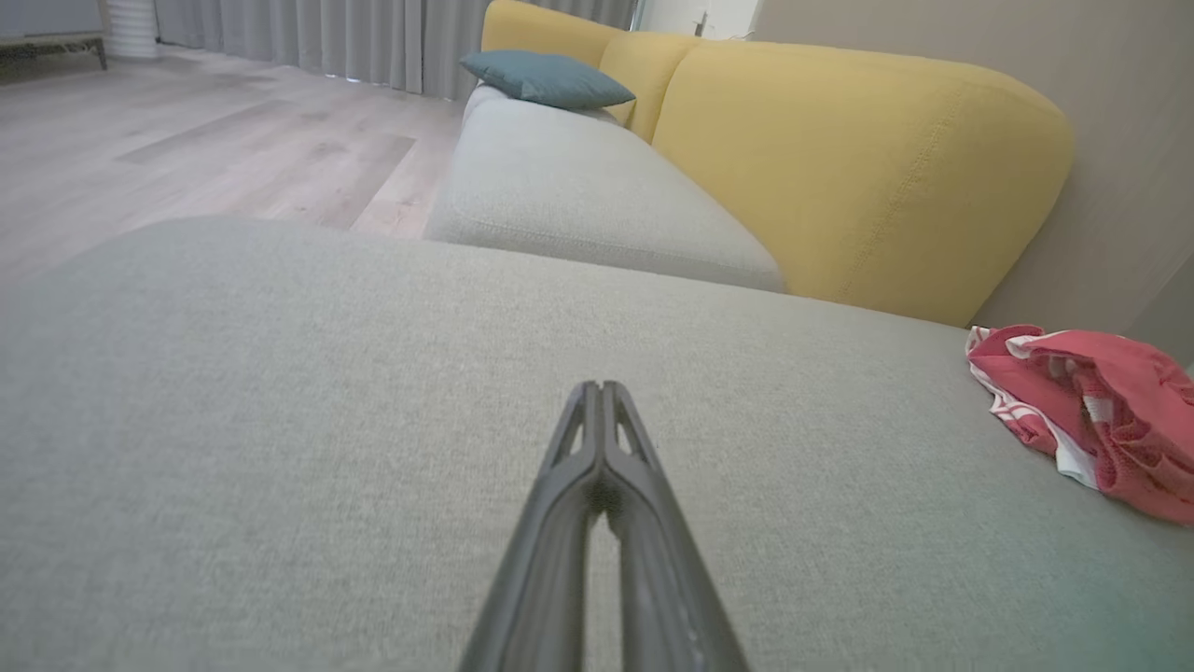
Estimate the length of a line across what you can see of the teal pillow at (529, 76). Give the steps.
Physical size ≈ 62.9 cm
Endpoints: (462, 65), (632, 93)
Size in the image = √((632 − 462)² + (93 − 65)²) = 172 px
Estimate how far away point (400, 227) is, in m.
1.300
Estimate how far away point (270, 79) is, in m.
2.504
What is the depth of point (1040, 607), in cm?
23.1
